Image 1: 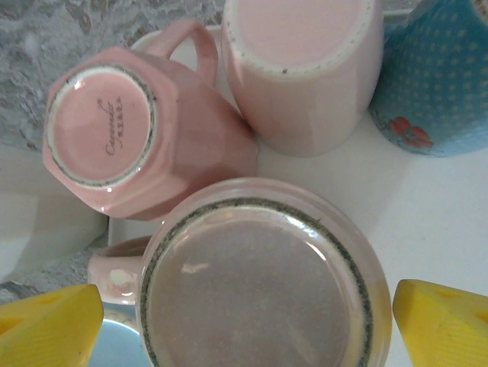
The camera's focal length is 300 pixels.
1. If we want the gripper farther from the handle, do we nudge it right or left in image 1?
right
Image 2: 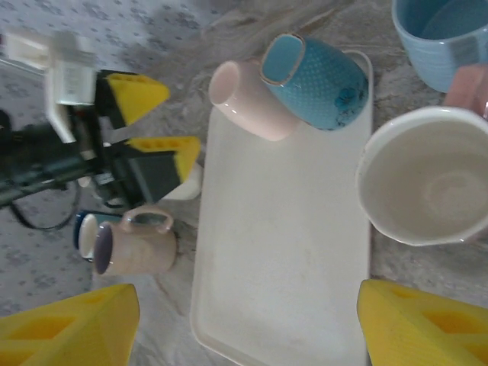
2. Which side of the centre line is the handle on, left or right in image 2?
left
